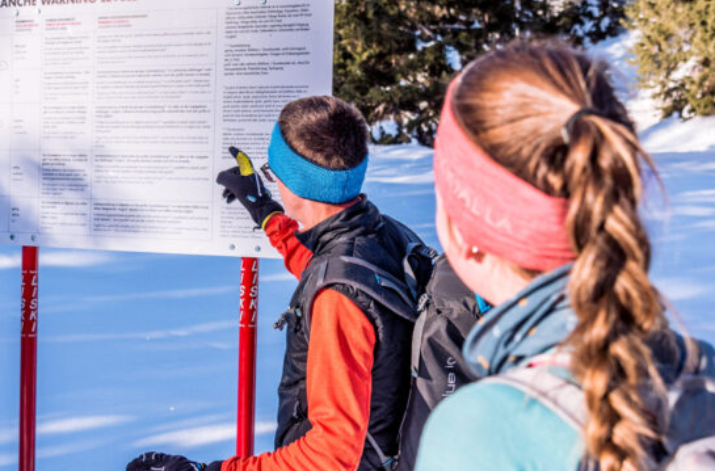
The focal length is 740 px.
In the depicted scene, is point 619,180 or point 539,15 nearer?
point 619,180

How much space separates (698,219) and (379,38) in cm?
1067

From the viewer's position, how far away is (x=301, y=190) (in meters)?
1.93

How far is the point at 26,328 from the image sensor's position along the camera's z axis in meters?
2.92

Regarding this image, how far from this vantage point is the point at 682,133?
16.9 metres

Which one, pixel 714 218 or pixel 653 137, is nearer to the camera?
pixel 714 218

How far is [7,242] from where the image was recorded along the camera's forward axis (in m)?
2.93

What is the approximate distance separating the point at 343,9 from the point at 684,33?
26.2 feet

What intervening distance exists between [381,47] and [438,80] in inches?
65.2

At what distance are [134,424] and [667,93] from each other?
16.8 meters

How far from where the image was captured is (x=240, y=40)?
2533 millimetres

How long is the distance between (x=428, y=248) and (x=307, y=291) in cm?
52

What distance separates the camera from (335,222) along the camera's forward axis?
186cm

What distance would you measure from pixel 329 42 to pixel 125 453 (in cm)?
251

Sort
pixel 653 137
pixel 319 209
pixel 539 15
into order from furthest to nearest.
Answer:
1. pixel 539 15
2. pixel 653 137
3. pixel 319 209

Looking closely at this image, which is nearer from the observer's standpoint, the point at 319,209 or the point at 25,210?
the point at 319,209

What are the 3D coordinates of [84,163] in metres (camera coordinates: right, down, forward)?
(-1.04, -0.27, 2.75)

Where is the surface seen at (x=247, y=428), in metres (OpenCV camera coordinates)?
(-0.40, 0.69, 2.67)

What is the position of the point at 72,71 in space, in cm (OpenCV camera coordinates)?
(-108, -62, 273)

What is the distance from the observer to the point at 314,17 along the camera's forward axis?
2.44 m

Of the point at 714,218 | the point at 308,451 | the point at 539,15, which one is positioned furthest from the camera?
the point at 539,15

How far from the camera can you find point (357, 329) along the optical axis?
1652 millimetres

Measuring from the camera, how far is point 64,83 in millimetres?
2749
